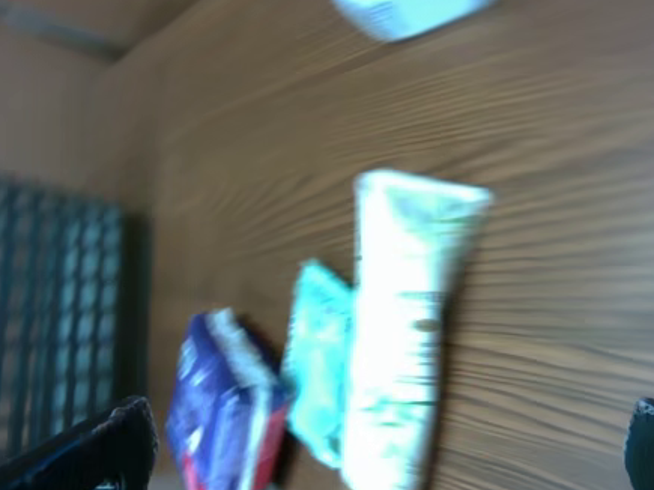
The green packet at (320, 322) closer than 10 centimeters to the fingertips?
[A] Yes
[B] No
B

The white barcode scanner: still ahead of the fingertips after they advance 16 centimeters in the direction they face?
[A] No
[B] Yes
B

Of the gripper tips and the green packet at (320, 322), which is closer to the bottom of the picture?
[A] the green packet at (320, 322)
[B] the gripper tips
B

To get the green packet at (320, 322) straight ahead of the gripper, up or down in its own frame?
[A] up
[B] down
B

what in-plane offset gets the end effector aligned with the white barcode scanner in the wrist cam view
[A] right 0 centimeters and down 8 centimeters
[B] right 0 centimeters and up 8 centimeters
B

